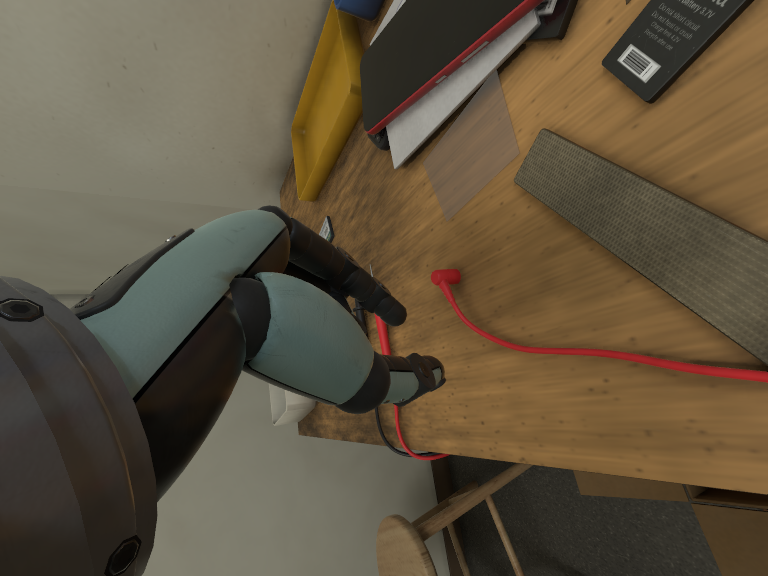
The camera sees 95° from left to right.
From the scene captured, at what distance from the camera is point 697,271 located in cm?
12.2

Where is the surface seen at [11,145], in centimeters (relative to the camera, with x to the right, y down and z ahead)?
(-53.4, -20.4, 51.0)

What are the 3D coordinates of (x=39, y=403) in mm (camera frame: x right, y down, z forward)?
(-35, 12, 36)

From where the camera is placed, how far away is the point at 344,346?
0.09 meters

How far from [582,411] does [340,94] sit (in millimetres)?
407

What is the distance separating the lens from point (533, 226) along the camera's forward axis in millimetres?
186

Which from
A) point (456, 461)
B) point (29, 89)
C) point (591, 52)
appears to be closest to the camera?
point (591, 52)

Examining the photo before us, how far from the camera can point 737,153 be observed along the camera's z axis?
0.12 m

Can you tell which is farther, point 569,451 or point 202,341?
point 569,451

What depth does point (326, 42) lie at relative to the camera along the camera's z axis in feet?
1.38

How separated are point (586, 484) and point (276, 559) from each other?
1010 mm

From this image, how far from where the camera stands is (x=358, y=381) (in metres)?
0.09

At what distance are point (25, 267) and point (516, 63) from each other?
1.16 metres

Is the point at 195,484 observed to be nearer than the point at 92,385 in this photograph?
No

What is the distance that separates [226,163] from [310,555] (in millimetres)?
1185

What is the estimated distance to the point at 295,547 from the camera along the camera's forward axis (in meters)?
1.12

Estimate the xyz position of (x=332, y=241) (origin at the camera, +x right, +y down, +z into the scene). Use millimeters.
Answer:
(-65, -59, 450)

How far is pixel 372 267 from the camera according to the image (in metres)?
0.35

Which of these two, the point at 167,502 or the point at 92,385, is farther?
the point at 167,502

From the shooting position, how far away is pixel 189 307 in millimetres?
63

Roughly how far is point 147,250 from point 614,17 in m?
0.99

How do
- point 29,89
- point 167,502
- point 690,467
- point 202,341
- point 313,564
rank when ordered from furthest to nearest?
point 313,564 > point 167,502 > point 29,89 > point 690,467 > point 202,341

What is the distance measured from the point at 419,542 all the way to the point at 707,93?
100.1 cm
